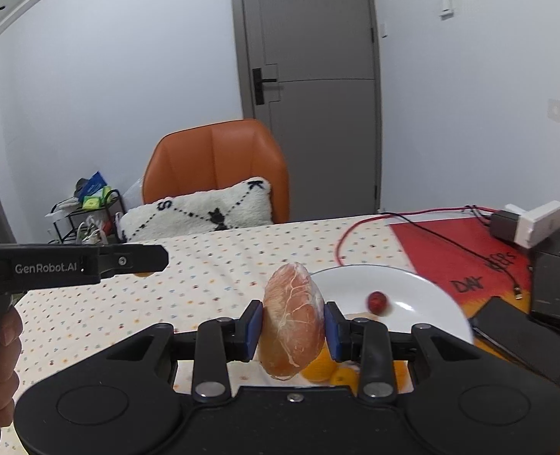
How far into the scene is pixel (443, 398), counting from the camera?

4.5 cm.

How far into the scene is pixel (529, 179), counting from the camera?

55.2 cm.

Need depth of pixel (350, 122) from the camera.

173.4 cm.

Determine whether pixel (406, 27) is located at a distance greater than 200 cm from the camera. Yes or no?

No.

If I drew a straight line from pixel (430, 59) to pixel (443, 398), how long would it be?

133.6 cm.

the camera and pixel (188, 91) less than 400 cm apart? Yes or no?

Yes.

